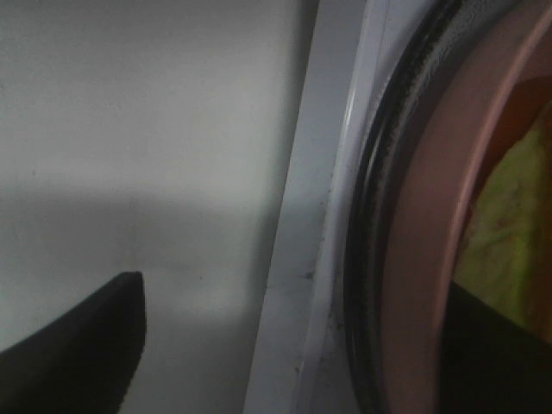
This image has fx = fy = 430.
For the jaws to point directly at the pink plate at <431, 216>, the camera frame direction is up.
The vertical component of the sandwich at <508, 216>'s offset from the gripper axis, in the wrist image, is 1.7 centimeters up.
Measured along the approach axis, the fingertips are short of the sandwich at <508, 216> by 1.9 centimeters.
